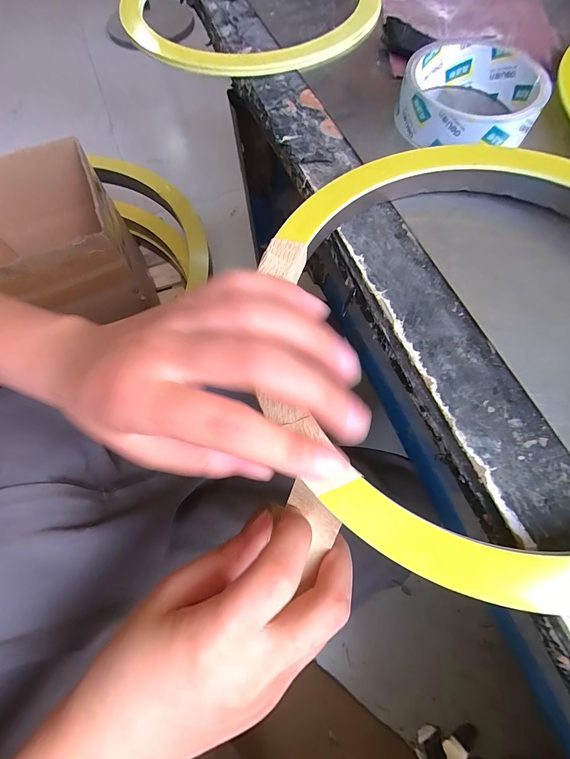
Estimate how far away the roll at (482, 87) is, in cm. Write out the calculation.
Edges: (398, 94), (551, 94)
Real span ≈ 10.1 cm
Span in the image = 551 − 398 = 153 px
Focal length ≈ 340 px
Depth = focal length × real span / span in the image = 340 × 10.1 / 153 = 22.4 cm
